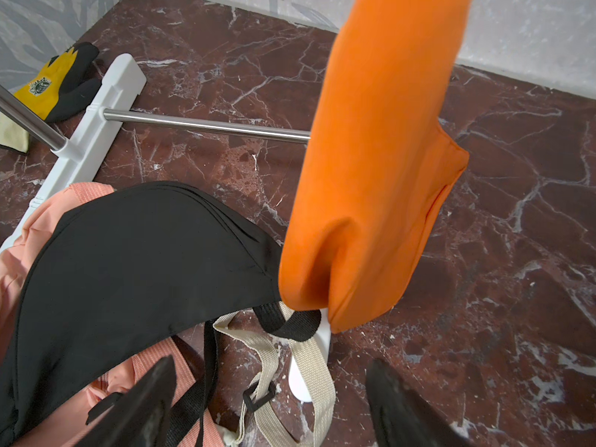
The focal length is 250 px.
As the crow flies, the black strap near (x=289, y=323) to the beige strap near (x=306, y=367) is 4.3 cm.
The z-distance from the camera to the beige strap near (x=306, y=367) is 22.0 cm.
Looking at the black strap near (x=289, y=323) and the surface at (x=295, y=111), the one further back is the surface at (x=295, y=111).
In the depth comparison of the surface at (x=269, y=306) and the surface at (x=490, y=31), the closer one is the surface at (x=269, y=306).
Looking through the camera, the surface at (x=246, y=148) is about 37.5 cm away.
